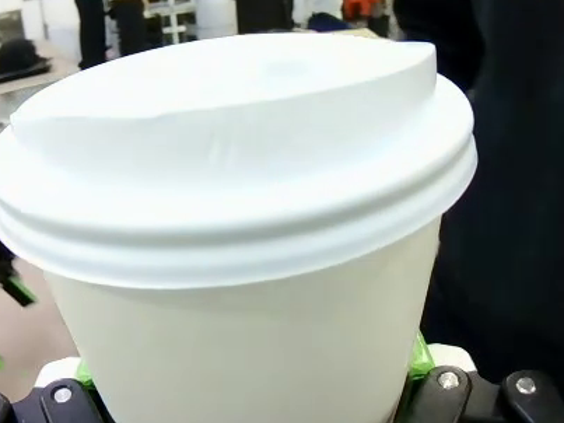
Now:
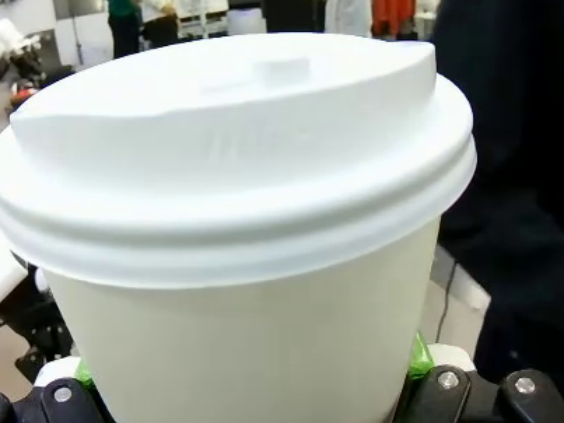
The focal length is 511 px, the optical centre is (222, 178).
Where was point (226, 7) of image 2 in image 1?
out of view
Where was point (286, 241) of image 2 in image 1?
moved
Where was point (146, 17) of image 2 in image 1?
out of view
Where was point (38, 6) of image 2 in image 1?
out of view
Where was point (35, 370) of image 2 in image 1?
out of view
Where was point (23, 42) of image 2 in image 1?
out of view
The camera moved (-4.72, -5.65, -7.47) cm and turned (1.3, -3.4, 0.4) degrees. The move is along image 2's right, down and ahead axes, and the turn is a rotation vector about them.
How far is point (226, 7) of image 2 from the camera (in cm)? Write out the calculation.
Match in image 1: out of view, so can't triangulate
Depth ≈ 506.1 cm
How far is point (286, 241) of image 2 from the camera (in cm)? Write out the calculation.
Match in image 1: it moved, so can't triangulate
Depth ≈ 6.3 cm
